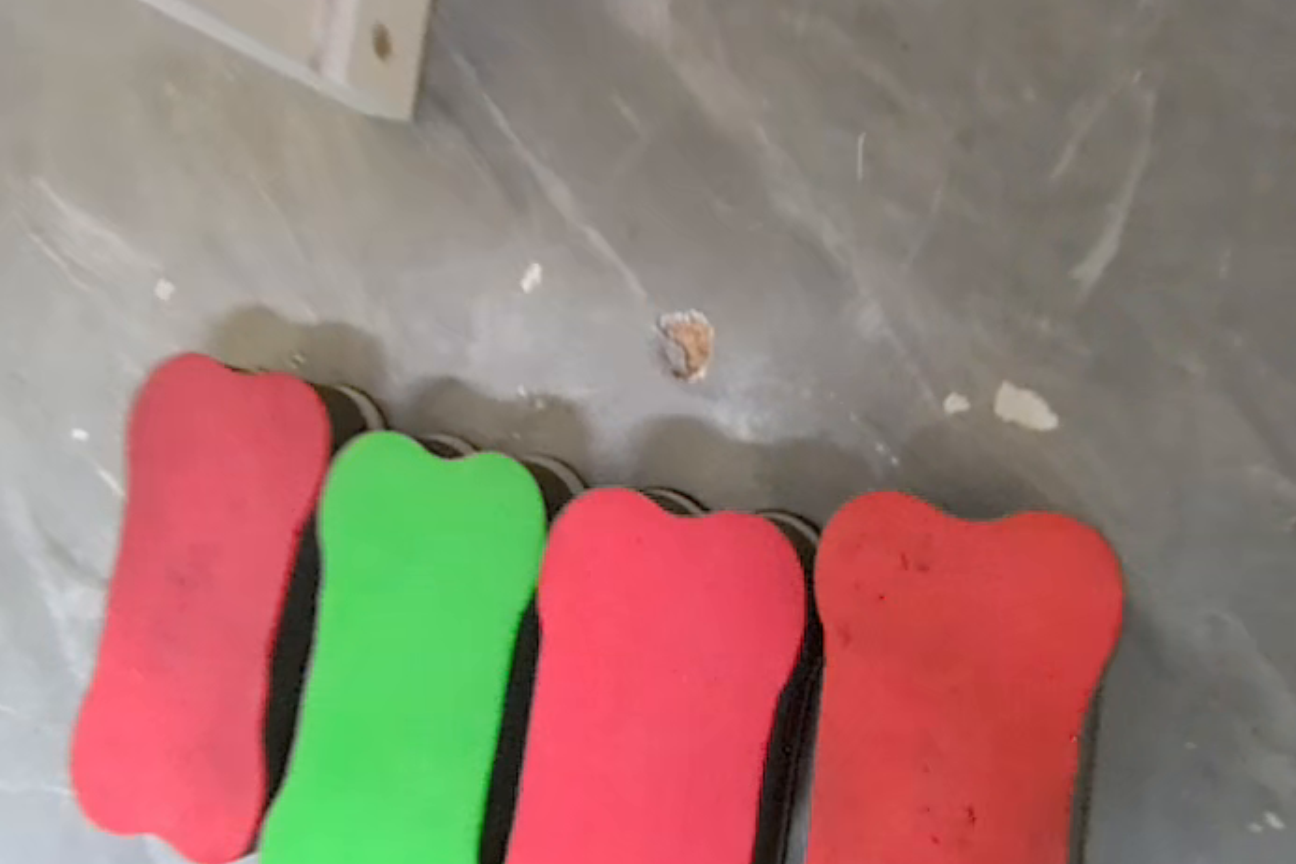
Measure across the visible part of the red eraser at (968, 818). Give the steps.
Real span ≈ 3.0 cm
Edges: (810, 798), (1070, 832)
Apparent span = sqrt((1070 - 810)^2 + (832 - 798)^2) = 262 px
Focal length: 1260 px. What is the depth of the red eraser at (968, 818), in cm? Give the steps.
Depth = focal length * real span / apparent span = 1260 * 3.0 / 262 = 14.4 cm
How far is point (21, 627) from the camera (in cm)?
22.3
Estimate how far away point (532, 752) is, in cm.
16.7
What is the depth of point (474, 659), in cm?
17.3
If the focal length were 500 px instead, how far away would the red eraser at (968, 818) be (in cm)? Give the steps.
Depth = focal length * real span / apparent span = 500 * 3.0 / 262 = 5.7 cm
